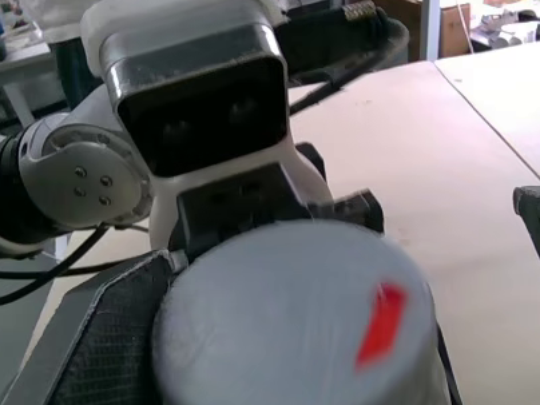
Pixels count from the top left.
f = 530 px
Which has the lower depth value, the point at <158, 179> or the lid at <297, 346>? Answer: The lid at <297, 346>.
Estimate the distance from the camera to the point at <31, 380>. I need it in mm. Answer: Approx. 64mm.
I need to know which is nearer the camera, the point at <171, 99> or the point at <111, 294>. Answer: The point at <111, 294>.
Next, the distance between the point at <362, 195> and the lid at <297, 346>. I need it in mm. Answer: Approx. 92mm.
